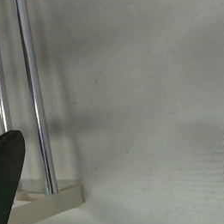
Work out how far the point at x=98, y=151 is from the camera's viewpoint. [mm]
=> Close to 271 mm.
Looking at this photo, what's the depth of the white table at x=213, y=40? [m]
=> 0.189 m or so.
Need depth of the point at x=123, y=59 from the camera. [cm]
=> Somewhere near 24.0 cm.
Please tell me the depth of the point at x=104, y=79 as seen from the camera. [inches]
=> I'd estimate 10.1 in.
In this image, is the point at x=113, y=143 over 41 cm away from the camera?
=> No.
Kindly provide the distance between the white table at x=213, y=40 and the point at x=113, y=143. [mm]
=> About 110 mm.
